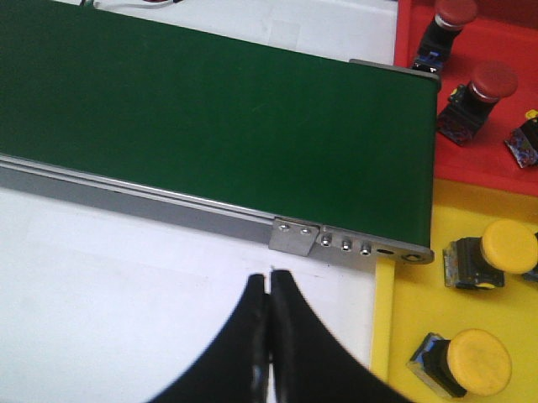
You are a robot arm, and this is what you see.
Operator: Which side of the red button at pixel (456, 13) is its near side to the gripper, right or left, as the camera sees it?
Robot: Left.
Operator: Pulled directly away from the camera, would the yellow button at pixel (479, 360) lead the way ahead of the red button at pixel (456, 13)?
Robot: No.
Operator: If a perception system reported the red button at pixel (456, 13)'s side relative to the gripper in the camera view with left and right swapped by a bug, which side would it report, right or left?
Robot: Left.
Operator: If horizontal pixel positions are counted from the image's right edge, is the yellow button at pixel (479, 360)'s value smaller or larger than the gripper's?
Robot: Smaller.
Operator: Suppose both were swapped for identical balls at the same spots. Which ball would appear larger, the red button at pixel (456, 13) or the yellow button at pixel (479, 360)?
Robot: The yellow button.
